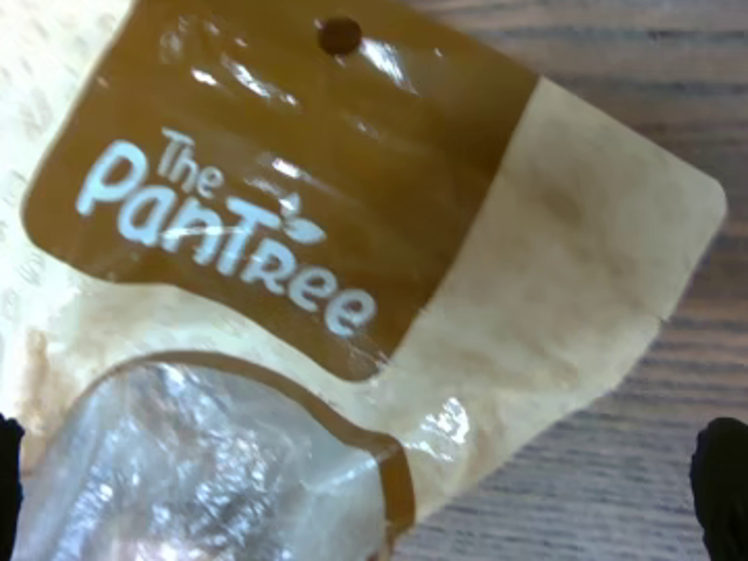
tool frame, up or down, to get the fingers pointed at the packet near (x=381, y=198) up
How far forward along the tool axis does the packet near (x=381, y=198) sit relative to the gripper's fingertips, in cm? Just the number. 3.5
